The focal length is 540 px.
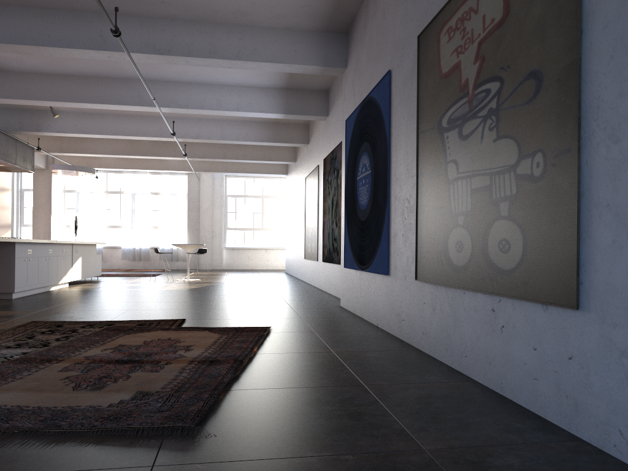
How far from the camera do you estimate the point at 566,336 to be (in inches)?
101

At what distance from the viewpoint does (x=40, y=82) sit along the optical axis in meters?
9.78

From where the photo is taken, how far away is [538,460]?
2.19 meters

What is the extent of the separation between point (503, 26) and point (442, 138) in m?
1.06

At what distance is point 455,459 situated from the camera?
2202mm

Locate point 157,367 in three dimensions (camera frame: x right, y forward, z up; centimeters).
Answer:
(-121, 367, -81)

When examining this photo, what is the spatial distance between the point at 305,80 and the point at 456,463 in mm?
8904

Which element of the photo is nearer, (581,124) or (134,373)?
(581,124)

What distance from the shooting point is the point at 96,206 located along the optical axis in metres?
20.7

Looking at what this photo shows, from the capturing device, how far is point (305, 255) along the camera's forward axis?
13928 millimetres

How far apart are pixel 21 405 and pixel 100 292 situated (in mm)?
7735

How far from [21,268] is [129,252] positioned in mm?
12103

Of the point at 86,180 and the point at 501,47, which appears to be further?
the point at 86,180

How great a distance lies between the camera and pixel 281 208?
22.3 meters

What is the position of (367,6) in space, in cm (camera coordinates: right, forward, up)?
(36, 665, 295)

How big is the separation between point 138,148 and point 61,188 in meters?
6.85

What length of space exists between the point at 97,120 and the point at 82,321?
8063mm

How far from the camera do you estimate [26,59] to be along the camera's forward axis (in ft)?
29.7

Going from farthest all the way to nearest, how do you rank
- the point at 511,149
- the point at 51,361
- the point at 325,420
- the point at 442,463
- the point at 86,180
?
the point at 86,180 > the point at 51,361 > the point at 511,149 > the point at 325,420 > the point at 442,463

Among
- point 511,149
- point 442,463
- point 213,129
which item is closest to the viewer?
point 442,463

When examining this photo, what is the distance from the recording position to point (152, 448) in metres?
2.28

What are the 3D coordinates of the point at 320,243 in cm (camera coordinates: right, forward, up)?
(-36, 1157, 9)

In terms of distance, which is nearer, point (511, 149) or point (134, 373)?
point (511, 149)
